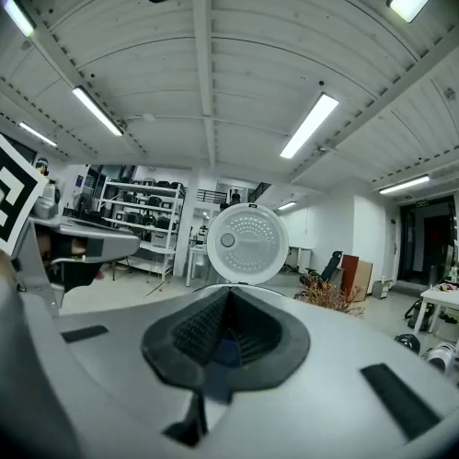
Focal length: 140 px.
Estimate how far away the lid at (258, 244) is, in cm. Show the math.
Physical size ≈ 26.4 cm
Edges: (207, 244), (288, 244)
Size in pixels = 288 − 207 = 81 px
Depth = focal length × physical size / size in pixels = 140 × 26.4 / 81 = 45.6 cm
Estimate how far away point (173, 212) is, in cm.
255.4
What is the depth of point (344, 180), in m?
2.832
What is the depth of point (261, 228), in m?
0.454
